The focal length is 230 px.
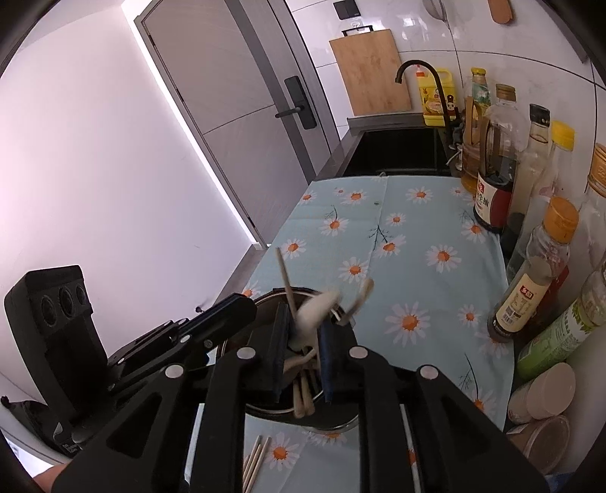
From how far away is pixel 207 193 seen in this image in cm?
153.3

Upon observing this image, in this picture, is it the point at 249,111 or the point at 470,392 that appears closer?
the point at 470,392

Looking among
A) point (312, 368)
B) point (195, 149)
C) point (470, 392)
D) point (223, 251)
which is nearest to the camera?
point (312, 368)

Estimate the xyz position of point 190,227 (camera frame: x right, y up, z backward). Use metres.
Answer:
(-0.745, 0.163, -1.454)

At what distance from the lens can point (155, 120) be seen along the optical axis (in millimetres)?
1076

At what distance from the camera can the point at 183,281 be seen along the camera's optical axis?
1443 mm

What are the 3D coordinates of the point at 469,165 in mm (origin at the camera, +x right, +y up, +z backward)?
(356, 181, -370)

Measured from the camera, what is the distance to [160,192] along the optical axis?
1.226m

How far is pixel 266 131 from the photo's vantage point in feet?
3.744

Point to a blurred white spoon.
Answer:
(316, 309)

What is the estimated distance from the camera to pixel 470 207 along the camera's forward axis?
14.88 inches

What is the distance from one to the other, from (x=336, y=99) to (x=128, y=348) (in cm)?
108.3

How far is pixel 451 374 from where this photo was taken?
0.694 ft

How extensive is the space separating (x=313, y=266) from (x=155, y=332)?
1.015ft

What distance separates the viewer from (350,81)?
74.9 centimetres

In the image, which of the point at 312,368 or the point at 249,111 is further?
the point at 249,111

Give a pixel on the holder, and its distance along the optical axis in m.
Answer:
(333,421), 0.188 m

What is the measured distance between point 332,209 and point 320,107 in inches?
27.14

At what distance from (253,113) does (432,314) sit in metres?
1.231
